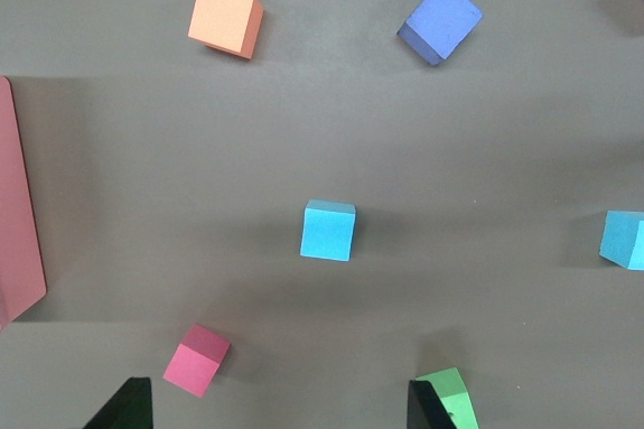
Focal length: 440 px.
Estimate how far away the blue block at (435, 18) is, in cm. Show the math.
Real size: about 5.8 cm
Opposite edges: (419, 4), (461, 41)
Size in pixels = sqrt((461 - 419)^2 + (41 - 4)^2) = 56 px
Depth = focal length * real size / size in pixels = 440 * 5.8 / 56 = 45.6 cm
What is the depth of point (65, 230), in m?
0.596
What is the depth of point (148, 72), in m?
0.538
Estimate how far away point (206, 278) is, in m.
0.600
